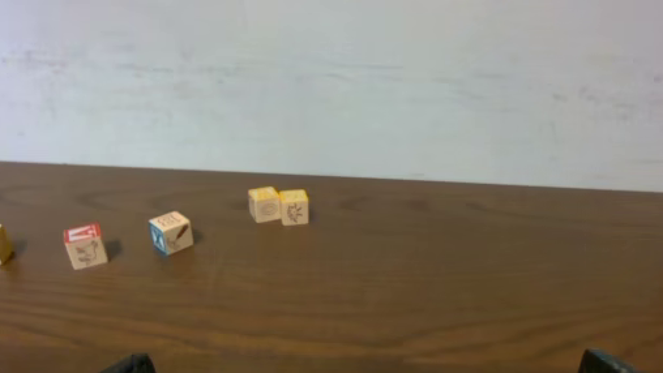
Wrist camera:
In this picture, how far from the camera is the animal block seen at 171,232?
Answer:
roughly 41.1 cm
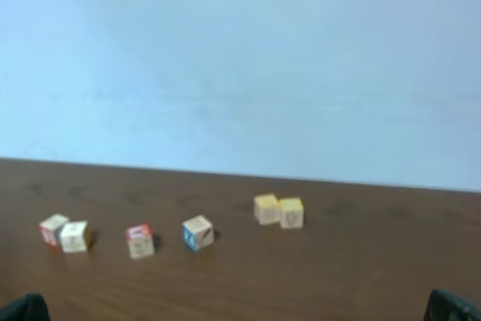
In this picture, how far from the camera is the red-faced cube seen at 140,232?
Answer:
roughly 48.7 cm
